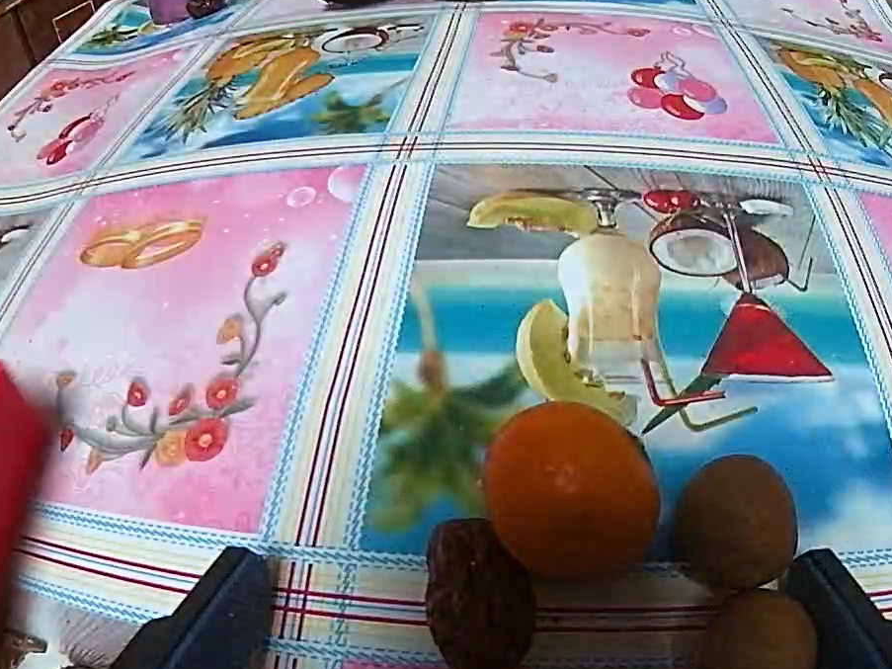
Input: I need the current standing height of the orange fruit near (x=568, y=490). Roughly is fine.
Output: It stands 29 mm high.
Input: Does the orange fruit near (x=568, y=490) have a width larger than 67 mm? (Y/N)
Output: N
